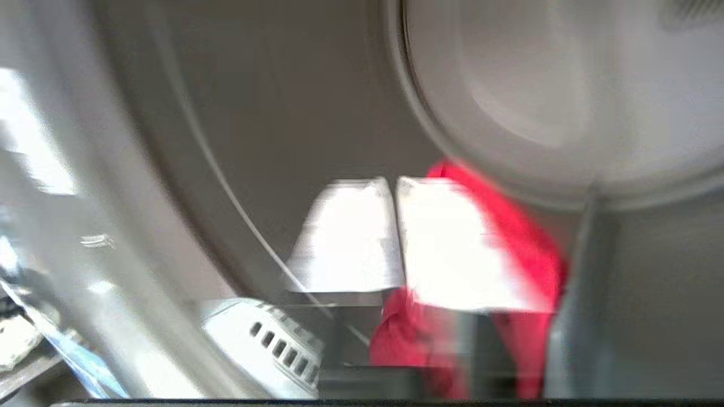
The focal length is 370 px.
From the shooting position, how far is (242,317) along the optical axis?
249 millimetres

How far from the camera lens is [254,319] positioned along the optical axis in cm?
25.1
